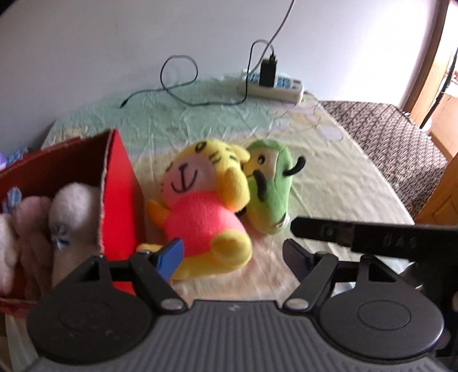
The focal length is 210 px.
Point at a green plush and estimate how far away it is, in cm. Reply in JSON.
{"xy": [272, 182], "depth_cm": 25.3}
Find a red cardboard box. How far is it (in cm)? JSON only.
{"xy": [120, 194], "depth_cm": 19.7}
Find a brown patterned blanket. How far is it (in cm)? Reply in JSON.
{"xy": [386, 142], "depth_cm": 63.8}
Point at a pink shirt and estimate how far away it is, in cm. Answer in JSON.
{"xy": [200, 205], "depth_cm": 21.7}
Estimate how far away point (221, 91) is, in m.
0.51
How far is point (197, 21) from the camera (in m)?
0.42
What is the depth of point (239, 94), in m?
0.50
